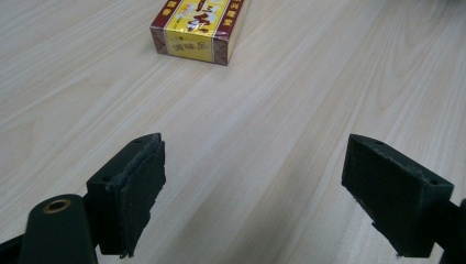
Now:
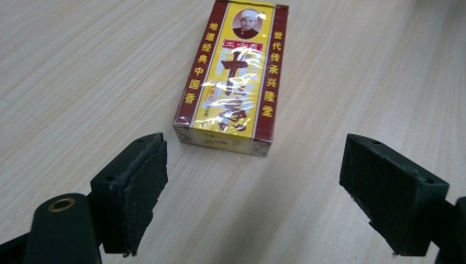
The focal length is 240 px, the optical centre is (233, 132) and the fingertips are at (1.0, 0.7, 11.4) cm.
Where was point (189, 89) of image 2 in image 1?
[167, 6]
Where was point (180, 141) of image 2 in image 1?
[157, 50]
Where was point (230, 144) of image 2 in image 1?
[196, 49]
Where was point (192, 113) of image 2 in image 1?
[167, 20]
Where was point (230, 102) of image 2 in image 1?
[199, 15]
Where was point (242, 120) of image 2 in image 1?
[206, 26]
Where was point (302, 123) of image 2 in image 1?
[262, 46]
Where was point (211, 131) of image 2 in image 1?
[180, 32]
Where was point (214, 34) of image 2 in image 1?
out of view
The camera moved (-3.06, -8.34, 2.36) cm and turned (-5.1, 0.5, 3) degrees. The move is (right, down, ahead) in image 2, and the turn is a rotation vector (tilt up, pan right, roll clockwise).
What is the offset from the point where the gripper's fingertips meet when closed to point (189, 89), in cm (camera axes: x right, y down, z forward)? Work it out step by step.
Match in image 1: (167, 6)
Lens distortion: small
Without the rotation = (167, 6) rotated by (5.1, -0.5, -3) degrees = (154, -19)
Parallax in y = -19 - 89 = -108 px
Pixels from centre = -19 - 132 = -151 px
Depth = (focal length × move down - pixels from centre × move ahead) / parallax = (240 × (-8.34) - (-151) × 2.36) / (-108) = (-2001.6 - (-356.36)) / (-108) = -1645.24 / (-108) = 15.2 cm
Right of the camera = (x - centre x) × depth / focal length = (189 - 233) × 15.2 / 240 = -2.8 cm
Down from the camera = (y - centre y) × depth / focal length = (89 - 132) × 15.2 / 240 = -2.7 cm
Offset = (right, down, depth) - fingertips = (-2.8, -2.7, 15.2) - (1.0, 0.7, 11.4) = (-3.8, -3.4, 3.8) cm
Between the fingers? no
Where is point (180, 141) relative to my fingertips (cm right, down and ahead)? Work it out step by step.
Match in image 1: (157, 50)
Lens distortion: small
Without the rotation = (157, 50) rotated by (5.1, -0.5, -3) degrees = (147, 29)
Parallax in y = 29 - 141 = -112 px
Pixels from centre = 29 - 132 = -103 px
Depth = (focal length × move down - pixels from centre × move ahead) / parallax = (240 × (-8.34) - (-103) × 2.36) / (-112) = (-2001.6 - (-243.08)) / (-112) = -1758.52 / (-112) = 15.7 cm
Right of the camera = (x - centre x) × depth / focal length = (180 - 233) × 15.7 / 240 = -3.5 cm
Down from the camera = (y - centre y) × depth / focal length = (141 - 132) × 15.7 / 240 = 0.6 cm
Offset = (right, down, depth) - fingertips = (-3.5, 0.6, 15.7) - (1.0, 0.7, 11.4) = (-4.5, -0.1, 4.3) cm
Between the fingers? no
